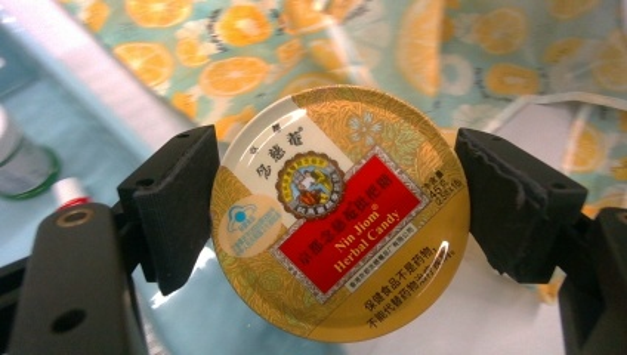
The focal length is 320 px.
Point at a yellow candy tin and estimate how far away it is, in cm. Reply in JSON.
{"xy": [340, 204], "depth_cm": 7.7}
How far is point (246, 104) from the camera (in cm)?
24.2
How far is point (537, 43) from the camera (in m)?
0.293
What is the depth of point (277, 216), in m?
0.077
